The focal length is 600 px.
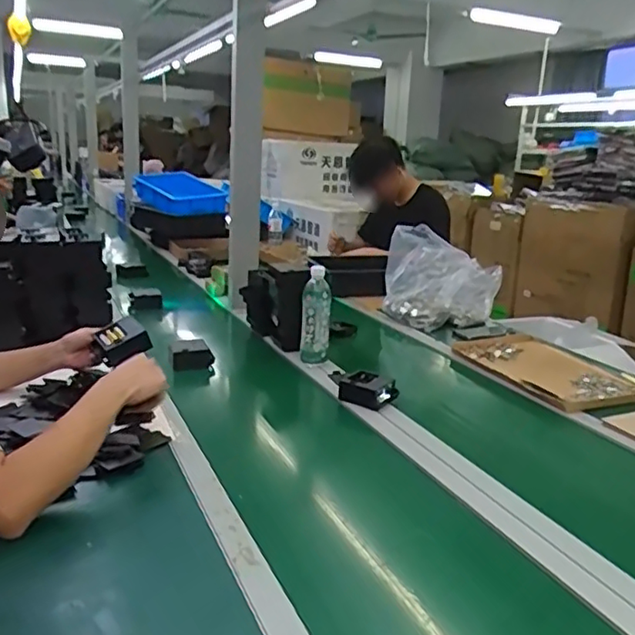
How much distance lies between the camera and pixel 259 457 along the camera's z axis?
1.67 metres

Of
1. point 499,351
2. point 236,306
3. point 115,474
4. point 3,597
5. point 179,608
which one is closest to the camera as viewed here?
point 3,597

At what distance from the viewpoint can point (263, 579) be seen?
0.69 m

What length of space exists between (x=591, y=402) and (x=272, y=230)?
76.19 inches

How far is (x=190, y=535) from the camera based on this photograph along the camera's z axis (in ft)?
2.65

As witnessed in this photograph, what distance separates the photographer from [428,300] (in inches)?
72.46

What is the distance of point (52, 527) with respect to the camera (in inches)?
31.15

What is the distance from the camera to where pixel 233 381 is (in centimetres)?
174.6

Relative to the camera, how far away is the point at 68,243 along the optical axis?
4.715ft

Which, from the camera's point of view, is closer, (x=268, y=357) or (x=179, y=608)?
(x=179, y=608)

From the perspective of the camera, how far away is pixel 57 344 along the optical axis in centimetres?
114.3

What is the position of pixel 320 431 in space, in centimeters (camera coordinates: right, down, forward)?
(0.8, 27.6, 146.5)

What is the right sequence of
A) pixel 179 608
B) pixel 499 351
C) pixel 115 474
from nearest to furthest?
pixel 179 608, pixel 115 474, pixel 499 351

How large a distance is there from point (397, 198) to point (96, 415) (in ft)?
6.98

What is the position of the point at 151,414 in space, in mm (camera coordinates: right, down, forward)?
(-295, 173, 1074)

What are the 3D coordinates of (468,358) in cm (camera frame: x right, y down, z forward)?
(36.9, 10.1, 148.0)

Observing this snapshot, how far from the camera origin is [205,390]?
137.2cm

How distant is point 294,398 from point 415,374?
1.224ft

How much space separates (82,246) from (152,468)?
73.8cm

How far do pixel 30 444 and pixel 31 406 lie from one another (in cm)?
30.3

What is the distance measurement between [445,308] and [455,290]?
0.10 m

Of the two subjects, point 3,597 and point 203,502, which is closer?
point 3,597
